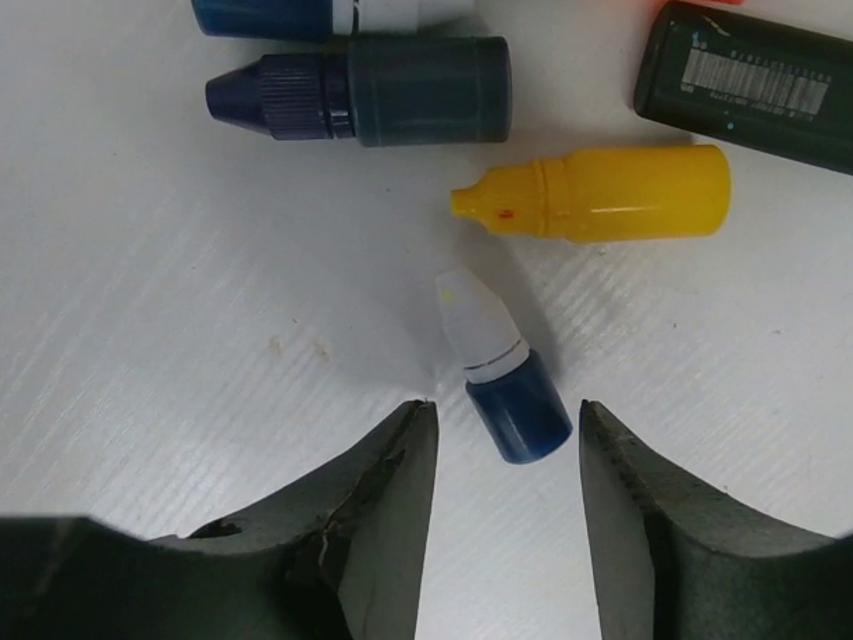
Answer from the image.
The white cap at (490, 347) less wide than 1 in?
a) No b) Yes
b)

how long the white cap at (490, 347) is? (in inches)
1.1 in

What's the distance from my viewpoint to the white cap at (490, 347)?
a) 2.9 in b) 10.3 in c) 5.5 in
c)

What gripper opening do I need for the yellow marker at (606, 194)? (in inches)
0.7 in

